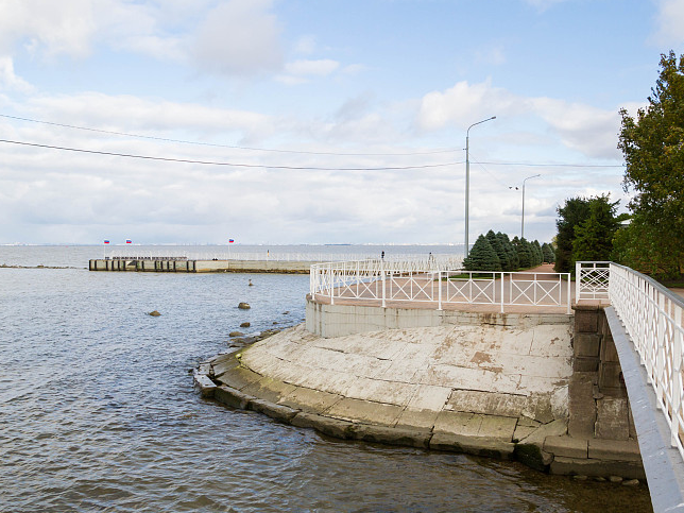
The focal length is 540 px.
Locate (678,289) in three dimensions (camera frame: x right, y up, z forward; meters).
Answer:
(13.38, -1.32, 21.07)

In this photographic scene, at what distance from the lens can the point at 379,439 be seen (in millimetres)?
12143

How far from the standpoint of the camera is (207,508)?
9.77m

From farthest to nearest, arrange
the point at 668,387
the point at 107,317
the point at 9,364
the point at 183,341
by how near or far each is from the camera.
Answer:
the point at 107,317, the point at 183,341, the point at 9,364, the point at 668,387

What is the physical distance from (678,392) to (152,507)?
8.85 meters

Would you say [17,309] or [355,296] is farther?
[17,309]

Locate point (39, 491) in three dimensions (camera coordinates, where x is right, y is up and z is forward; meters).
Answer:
(-5.77, -4.49, 10.57)

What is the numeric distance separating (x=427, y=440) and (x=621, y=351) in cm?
561

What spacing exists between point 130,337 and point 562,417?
21.9 meters

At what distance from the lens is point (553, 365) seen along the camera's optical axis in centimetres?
1296

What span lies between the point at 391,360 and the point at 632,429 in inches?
234

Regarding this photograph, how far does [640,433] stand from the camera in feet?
16.0

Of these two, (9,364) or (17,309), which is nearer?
(9,364)

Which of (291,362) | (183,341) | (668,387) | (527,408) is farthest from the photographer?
(183,341)

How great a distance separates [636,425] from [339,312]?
39.8 ft

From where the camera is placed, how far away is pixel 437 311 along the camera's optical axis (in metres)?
15.3

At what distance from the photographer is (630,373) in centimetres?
633

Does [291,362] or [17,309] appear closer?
[291,362]

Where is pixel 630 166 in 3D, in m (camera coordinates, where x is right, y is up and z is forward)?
(11.72, 3.66, 21.54)

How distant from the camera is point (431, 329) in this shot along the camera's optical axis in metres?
15.2

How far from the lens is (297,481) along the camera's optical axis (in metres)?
10.6

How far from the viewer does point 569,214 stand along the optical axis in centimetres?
3678

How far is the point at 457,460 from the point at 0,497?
347 inches
